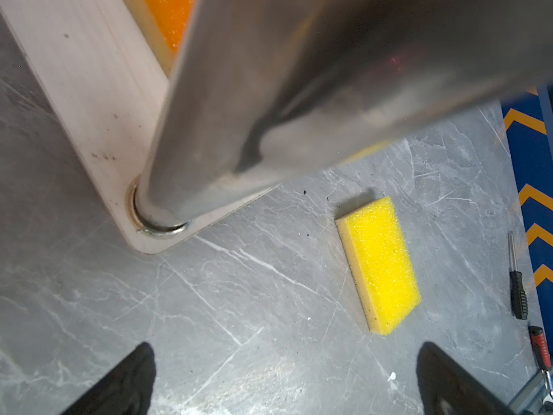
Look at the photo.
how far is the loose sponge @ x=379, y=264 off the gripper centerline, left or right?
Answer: I'd say 9.4 centimetres to the right.
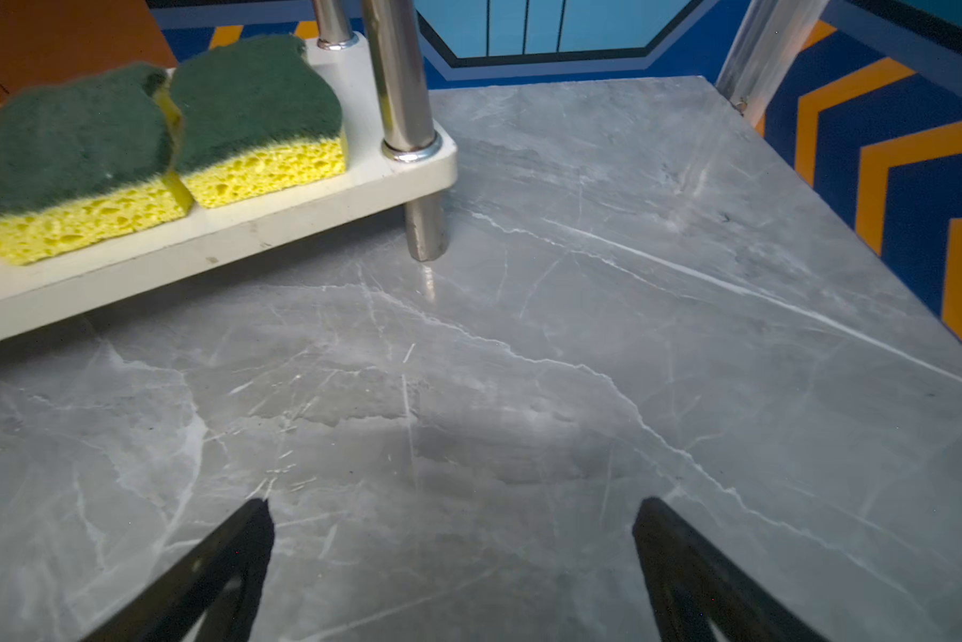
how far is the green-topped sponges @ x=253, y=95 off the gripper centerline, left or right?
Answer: I'd say 9.5 centimetres to the left.
